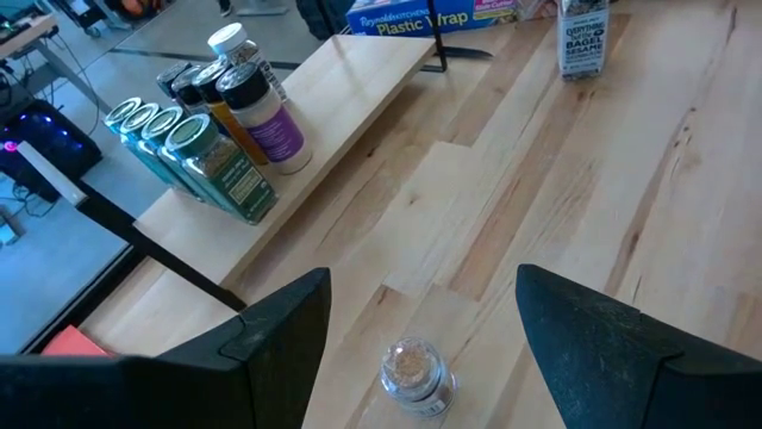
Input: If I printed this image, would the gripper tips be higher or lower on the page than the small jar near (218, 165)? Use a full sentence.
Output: In the image, the gripper tips appear lower than the small jar near (218, 165).
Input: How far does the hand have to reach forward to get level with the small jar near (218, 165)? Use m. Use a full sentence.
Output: The forward offset of the small jar near (218, 165) from the gripper's fingertips along the tool axis is 0.235 m.
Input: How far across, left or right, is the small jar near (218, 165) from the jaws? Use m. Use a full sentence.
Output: The lateral move that lines the hand up with the small jar near (218, 165) is 0.156 m to the left.
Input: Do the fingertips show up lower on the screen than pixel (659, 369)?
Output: No.
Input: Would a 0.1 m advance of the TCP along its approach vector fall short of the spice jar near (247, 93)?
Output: Yes
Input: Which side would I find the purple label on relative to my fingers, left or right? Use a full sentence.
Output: In this image, the purple label sits on the gripper's left.
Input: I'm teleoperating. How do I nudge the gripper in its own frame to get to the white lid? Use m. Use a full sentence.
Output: From the current fingertip position, the white lid is reached by moving 0.189 m to the left, 0.101 m up and 0.387 m forward.
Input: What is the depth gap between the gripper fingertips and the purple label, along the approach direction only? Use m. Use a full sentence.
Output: The forward offset of the purple label from the gripper's fingertips along the tool axis is 0.294 m.
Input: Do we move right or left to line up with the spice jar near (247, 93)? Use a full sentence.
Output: To grasp the spice jar near (247, 93), the jaws have to slide left.
